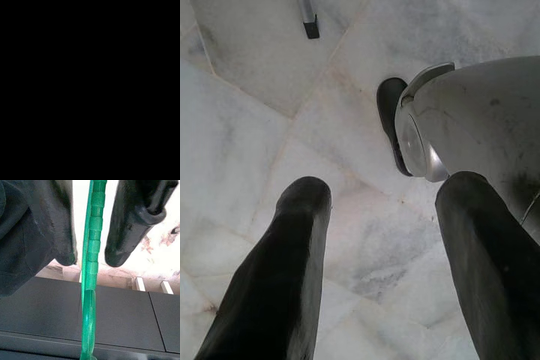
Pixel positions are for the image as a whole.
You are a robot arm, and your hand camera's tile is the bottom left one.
Roughly how much farther back than the surface at (165, 322) is the surface at (137, 265)? Roughly is fine. Tell me briefly.
Answer: 314 millimetres more distance.
How far are the surface at (165, 322) and the surface at (132, 351) from each other? Roughly is fine. Tell me briefly.
Answer: I get 237 millimetres.
Work out how far the surface at (137, 346) is from the surface at (137, 265). Roughly is fine. Tell me briefly.
Answer: 554 millimetres
